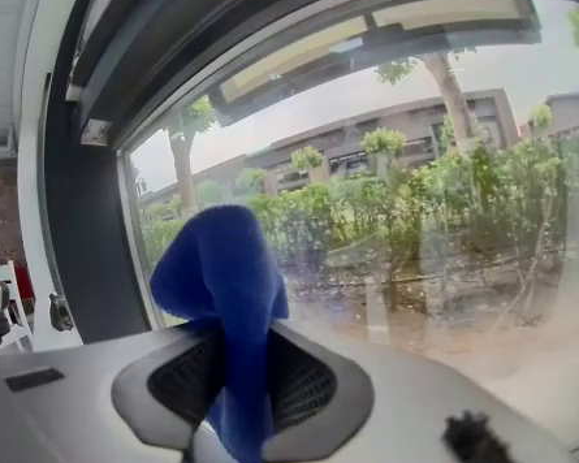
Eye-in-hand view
Estimate how far from the lens the vivid blue cloth at (x=217, y=311) is. Tell me briefly. Its depth is about 90 mm.
Would you say the point at (x=258, y=317) lies more than 40 mm from where the camera is? Answer yes or no. Yes
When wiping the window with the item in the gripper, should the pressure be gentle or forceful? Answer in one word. Gentle
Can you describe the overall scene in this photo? A gripper is pinching a soft item in front of a large pane with a dark frame. Outside there are leafy shrubs, tree trunks, bare soil and a low building under a pale sky. A brick wall and some white furniture can be glimpsed at the far left.
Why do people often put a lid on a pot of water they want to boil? The lid keeps heat in, so the water boils sooner.
